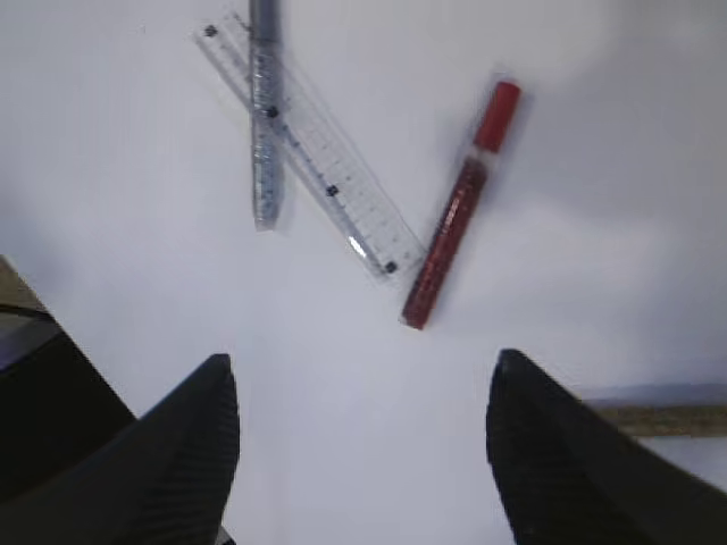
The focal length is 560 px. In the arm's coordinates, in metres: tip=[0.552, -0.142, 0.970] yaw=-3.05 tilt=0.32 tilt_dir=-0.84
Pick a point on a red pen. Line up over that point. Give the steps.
Red pen: pixel (454, 221)
Where the gripper would land: (419, 242)
Error right in the image ≈ 0.018 m
Error up in the image ≈ 0.011 m
Image right, in the arm's axes = (cos(yaw), sin(yaw)) = (cos(-3.05), sin(-3.05)) = (-0.996, -0.091)
Image up, in the arm's axes = (-sin(yaw), cos(yaw)) = (0.091, -0.996)
Move = error right × image right + error up × image up = 0.018 × (-0.996, -0.091) + 0.011 × (0.091, -0.996) = (-0.017, -0.013) m
New position = tip + move = (0.552, -0.142) + (-0.017, -0.013) = (0.535, -0.155) m
Distance to move = √((-0.017)² + (-0.013)²) = 0.021 m
Lined up already (within 0.02 m)? 0.021 ≥ 0.02, so no
